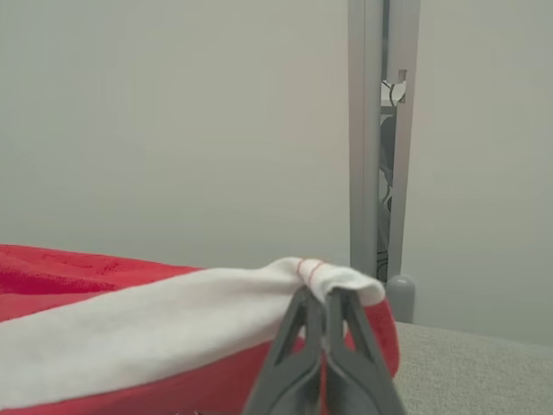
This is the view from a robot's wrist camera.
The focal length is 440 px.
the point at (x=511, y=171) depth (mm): 481
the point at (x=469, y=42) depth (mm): 460
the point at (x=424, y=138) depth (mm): 513
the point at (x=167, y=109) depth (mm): 632
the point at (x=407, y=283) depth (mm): 575
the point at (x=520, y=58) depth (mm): 443
